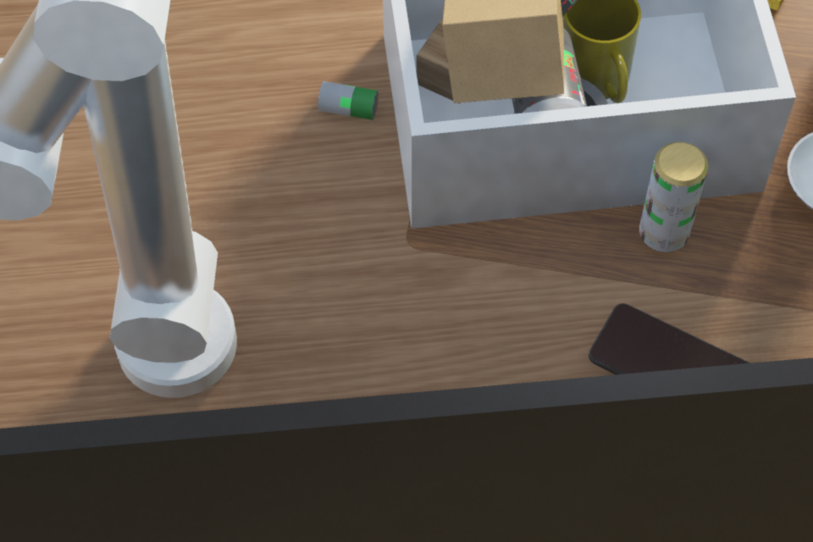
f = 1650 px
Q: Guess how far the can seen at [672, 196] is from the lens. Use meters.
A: 1.64
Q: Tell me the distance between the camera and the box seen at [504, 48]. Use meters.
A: 1.60
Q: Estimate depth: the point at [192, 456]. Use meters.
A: 1.14
